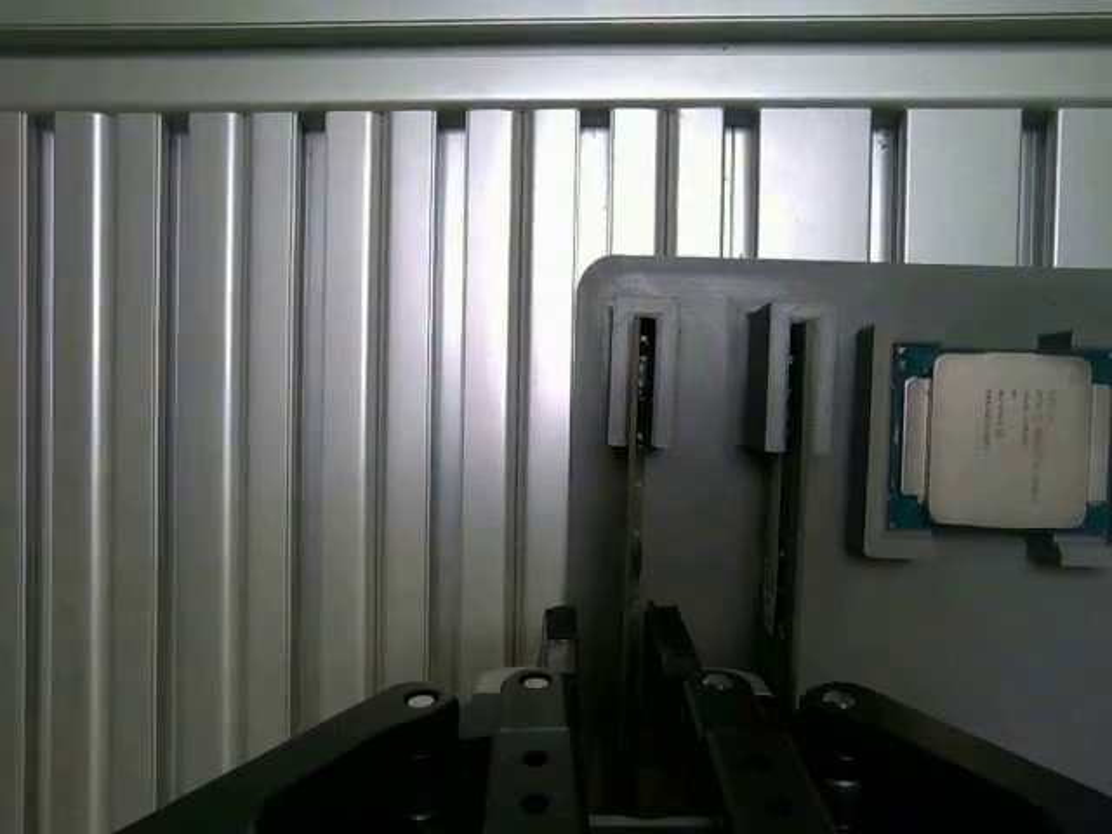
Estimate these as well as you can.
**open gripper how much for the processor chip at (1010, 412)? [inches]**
1.5in

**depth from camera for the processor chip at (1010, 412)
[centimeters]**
16.2cm

